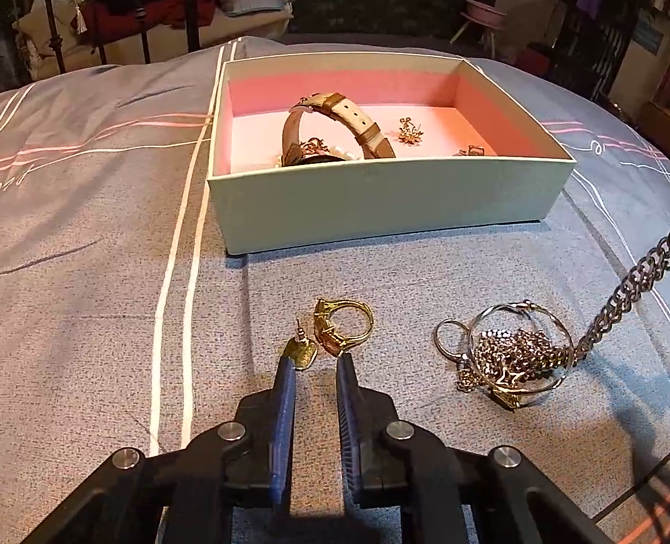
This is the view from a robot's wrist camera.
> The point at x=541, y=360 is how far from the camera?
~13.5 cm
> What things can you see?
I can see an open box, a watch, a gold ring, an earring, a tangle of chains and hoops, patterned fabric and a black gripper.
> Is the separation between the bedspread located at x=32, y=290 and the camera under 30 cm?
yes
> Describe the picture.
A black two-jawed gripper reaches toward small pieces of jewellery laid out on a fabric-covered surface, with an open box holding more pieces behind them.
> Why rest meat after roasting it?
Resting lets the juices settle so the meat stays moist when it is cut.
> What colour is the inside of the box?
The inside of the box is pink.
